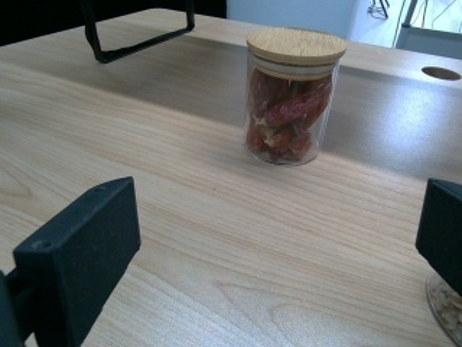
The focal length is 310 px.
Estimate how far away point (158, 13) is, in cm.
60.9
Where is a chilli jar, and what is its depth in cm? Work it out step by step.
Pixel: (295, 99)
Endpoints: (294, 164), (296, 30)
Size in the image = sqrt((296 - 294)^2 + (164 - 30)^2) = 134 px
Real size: about 10.0 cm
Depth = focal length * real size / size in the image = 310 * 10.0 / 134 = 23.1 cm
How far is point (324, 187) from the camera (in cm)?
22.8
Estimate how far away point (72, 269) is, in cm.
6.1
